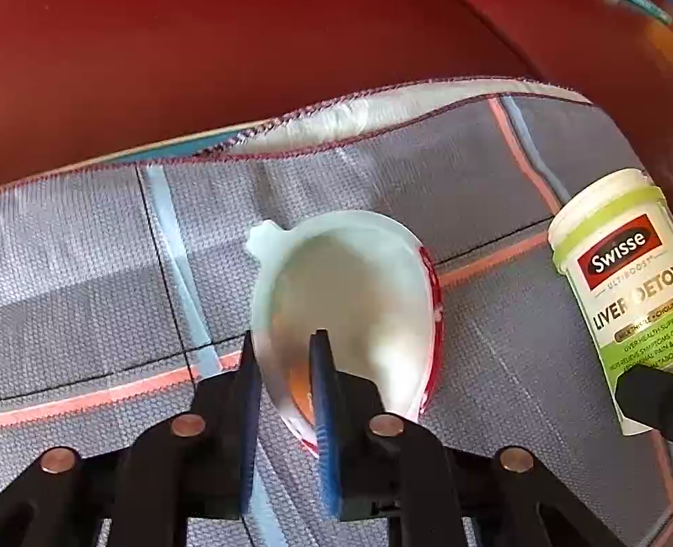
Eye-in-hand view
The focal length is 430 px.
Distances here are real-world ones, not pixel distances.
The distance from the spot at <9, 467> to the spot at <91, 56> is 24.6 cm.
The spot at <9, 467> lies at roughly 9.4 cm from the camera.
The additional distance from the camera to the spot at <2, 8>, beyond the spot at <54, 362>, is 13.5 cm.
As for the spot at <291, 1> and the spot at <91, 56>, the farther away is the spot at <291, 1>.
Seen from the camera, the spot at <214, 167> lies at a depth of 14.4 cm.
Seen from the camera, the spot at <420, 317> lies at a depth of 12.7 cm.
